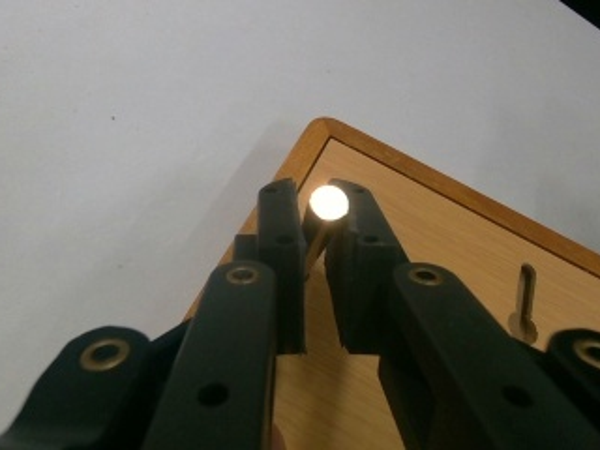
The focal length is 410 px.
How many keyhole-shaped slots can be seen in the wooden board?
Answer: There is one keyhole-shaped slot in view.
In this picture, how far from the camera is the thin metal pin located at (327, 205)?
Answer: 9.4 centimeters
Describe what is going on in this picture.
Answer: A dark two-fingered gripper is holding a thin rod with a bright, shiny round end. Below it is a light wooden board with a darker wooden rim and a slot cut into it. The board rests on a plain, pale surface.
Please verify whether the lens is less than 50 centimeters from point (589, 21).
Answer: yes
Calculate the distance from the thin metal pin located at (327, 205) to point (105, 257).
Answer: 7.0 centimeters
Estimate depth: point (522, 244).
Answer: 13.2 centimeters
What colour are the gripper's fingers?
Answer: Black or very dark grey
